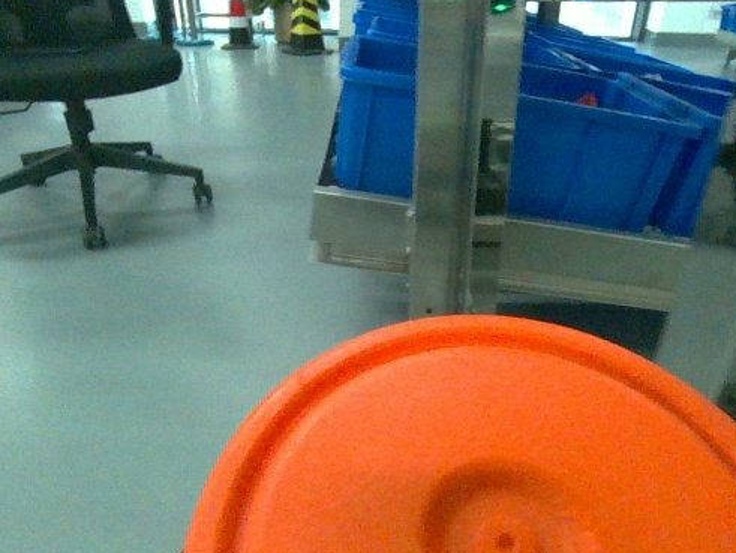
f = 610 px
depth of the black office chair at pixel (59, 59)
A: 101.7 inches
B: 58.5 inches
C: 176.7 inches
B
Distance between the big orange round disc at pixel (514, 513) and the spot at (477, 210) please
A: 24.8 inches
B: 9.1 inches
C: 15.0 inches
A
Report the depth value at the spot at (369, 75).
A: 61.0 inches
B: 251.9 inches
C: 30.0 inches
D: 123.9 inches
C
What's the z-distance of the big orange round disc at pixel (514, 513) from the camera?
A: 3.0 inches
B: 6.0 inches
A
Depth reading at the spot at (603, 221)?
A: 34.0 inches
B: 22.2 inches
C: 14.5 inches
D: 9.5 inches
A
Could you estimate how far the spot at (17, 87) is from the camera?
A: 98.4 inches
B: 53.9 inches
B
The black office chair at pixel (59, 59) is how far from the spot at (496, 119)?
A: 49.9 inches
B: 75.1 inches
A
